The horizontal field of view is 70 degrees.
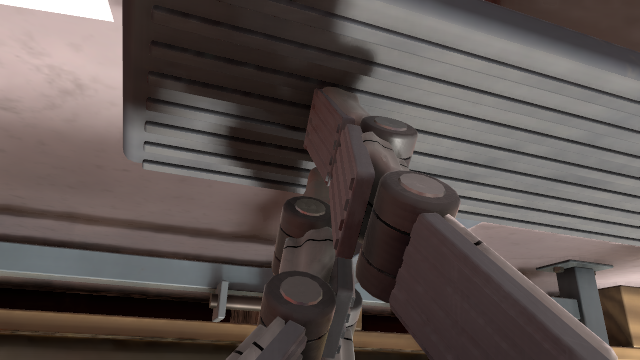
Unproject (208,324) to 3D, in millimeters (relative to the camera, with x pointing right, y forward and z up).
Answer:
(-143, 587, -186)

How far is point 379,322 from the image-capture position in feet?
4.575

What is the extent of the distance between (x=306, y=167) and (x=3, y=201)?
1.615 feet

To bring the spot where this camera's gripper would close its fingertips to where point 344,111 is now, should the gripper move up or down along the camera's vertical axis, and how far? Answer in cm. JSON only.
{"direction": "up", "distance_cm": 2.9}

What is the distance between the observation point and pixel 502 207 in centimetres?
21.0

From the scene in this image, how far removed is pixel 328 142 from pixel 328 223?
0.022m

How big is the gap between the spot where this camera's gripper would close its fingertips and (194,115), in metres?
0.054

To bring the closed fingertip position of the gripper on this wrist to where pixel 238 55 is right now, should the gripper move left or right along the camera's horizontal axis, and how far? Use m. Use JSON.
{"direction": "left", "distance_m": 0.025}

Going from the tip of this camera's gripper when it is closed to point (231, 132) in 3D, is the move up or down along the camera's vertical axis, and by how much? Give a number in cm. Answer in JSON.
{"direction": "up", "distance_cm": 2.7}

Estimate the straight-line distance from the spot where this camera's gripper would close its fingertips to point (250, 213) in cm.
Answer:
39.9

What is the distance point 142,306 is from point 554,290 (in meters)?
0.980

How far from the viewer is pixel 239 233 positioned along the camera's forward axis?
0.614m

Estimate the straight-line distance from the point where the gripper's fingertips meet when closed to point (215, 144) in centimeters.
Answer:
4.8

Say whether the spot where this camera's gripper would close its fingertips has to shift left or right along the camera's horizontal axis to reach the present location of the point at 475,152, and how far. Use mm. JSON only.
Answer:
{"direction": "right", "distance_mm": 56}

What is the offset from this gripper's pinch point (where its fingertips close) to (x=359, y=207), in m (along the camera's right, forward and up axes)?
(0.005, -0.058, 0.005)

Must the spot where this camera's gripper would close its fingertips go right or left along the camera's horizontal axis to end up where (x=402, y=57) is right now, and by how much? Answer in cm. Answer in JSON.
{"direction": "right", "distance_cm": 2.2}

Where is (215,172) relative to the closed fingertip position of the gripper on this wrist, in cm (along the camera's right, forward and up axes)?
(-4.3, 3.3, 1.4)

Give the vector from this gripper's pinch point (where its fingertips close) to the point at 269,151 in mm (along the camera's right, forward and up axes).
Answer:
(-21, 20, 21)

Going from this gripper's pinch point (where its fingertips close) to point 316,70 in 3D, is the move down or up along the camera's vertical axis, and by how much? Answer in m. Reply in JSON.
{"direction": "up", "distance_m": 0.043}

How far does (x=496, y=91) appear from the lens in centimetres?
14.6
